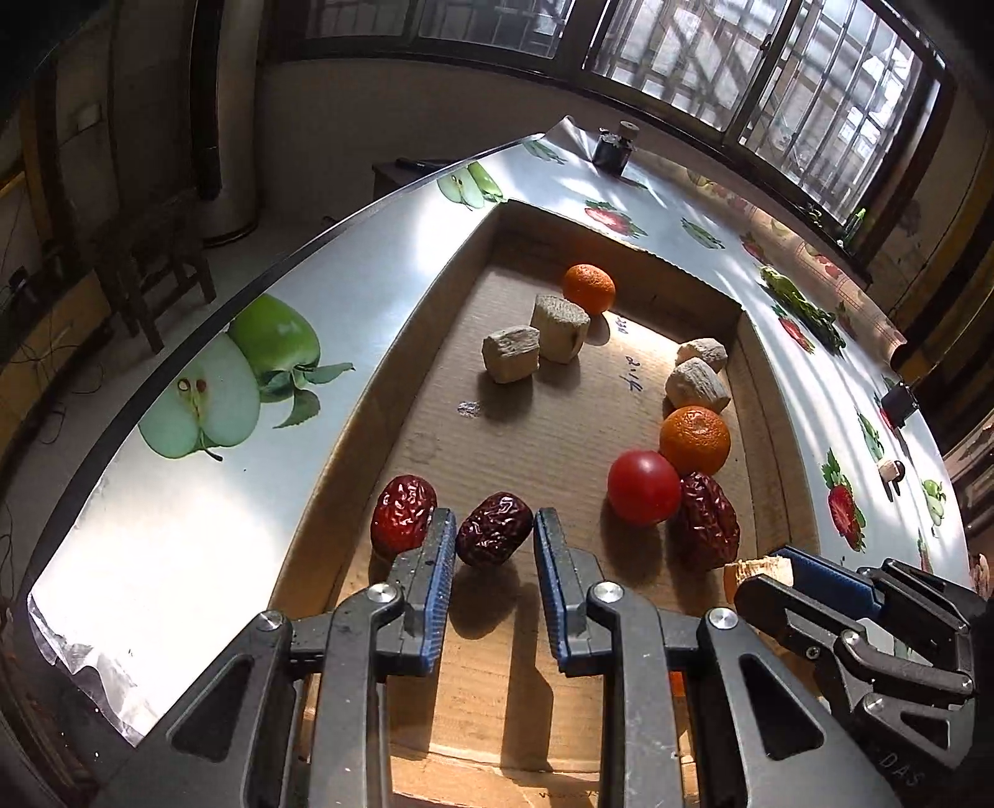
Input: how long the dark red date @ column 502, row 520 in real life
Output: Roughly 2.8 centimeters
Input: From the camera's point of view, is the tomato @ column 643, row 483 or the cardboard tray farther away?
Output: The tomato
Input: gripper aperture needed for the dark red date @ column 502, row 520?
Output: Roughly 1.9 centimeters
Input: How far is the dark red date @ column 502, row 520 located from the tomato @ column 643, row 483?
Output: Roughly 5.8 centimeters
Input: what depth is the dark red date @ column 502, row 520 at
Output: Roughly 11.9 centimeters
